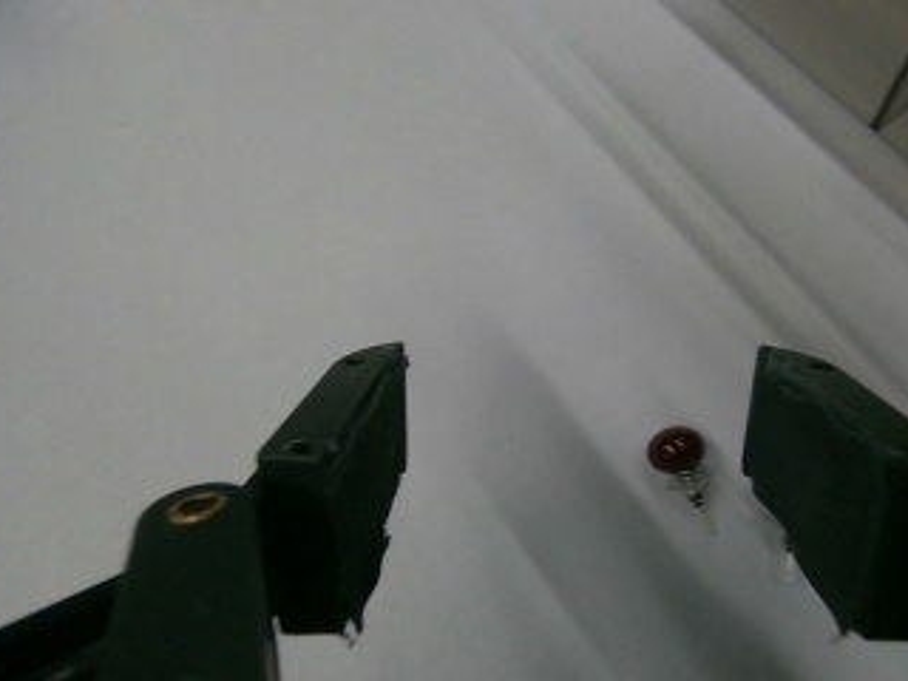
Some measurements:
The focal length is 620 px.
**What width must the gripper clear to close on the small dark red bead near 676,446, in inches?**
0.4 inches

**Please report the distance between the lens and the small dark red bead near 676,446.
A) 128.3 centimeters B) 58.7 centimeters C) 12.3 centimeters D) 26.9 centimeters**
C

